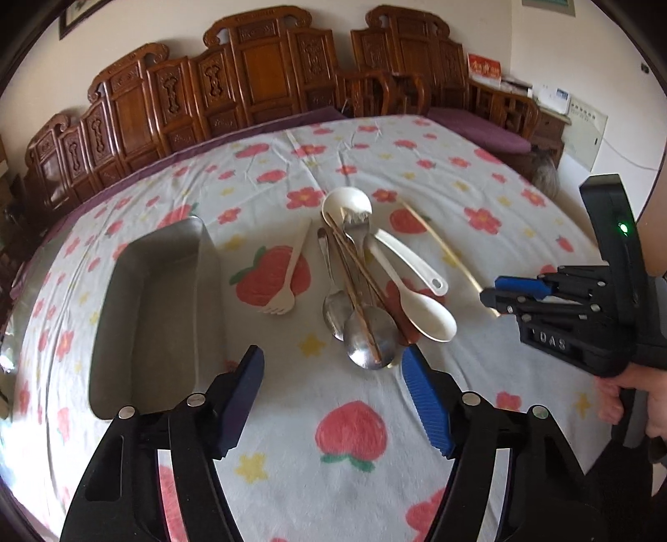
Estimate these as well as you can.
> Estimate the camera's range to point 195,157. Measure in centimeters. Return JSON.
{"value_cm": 51.8}
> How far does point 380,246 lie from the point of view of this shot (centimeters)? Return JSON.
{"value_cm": 26.7}
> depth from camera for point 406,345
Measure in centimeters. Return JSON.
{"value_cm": 19.7}
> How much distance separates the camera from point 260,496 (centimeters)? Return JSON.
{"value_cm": 12.8}
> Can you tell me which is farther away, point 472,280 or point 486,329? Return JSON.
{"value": "point 472,280"}
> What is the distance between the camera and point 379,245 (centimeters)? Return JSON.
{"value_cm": 25.2}
